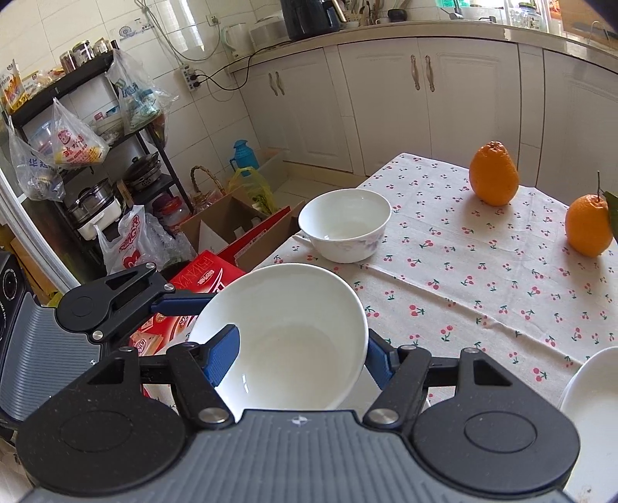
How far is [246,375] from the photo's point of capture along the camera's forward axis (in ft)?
0.529

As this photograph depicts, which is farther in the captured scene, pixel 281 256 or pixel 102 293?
pixel 281 256

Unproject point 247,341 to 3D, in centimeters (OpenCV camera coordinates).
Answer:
(-3.2, 4.6, 17.0)

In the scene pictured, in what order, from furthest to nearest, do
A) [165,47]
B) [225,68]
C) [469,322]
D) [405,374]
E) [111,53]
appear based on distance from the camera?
[225,68] → [165,47] → [111,53] → [469,322] → [405,374]

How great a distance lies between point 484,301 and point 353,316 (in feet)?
0.679

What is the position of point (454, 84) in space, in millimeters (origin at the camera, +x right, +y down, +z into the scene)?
(544, -633, 751)

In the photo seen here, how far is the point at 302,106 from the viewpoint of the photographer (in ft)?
4.446

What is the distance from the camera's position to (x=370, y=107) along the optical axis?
1.091 m

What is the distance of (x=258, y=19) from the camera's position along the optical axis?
1341 mm

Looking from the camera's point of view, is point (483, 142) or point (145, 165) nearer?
point (483, 142)

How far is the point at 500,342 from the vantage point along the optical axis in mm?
221

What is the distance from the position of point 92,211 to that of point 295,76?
115.8cm

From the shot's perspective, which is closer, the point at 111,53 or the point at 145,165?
the point at 111,53

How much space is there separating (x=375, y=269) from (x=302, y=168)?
4.943ft

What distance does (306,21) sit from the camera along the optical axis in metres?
0.958

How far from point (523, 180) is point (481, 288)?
87.0cm

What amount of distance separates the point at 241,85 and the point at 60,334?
6.009ft

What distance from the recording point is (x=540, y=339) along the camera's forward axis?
0.671ft

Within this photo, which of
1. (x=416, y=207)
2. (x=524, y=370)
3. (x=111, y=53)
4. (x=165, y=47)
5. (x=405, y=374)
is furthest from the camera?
(x=165, y=47)

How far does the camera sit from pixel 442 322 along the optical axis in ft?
0.851

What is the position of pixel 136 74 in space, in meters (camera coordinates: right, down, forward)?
(-0.676, -0.790, 0.857)

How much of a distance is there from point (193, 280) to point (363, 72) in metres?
1.035

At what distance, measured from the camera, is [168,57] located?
1.198 m
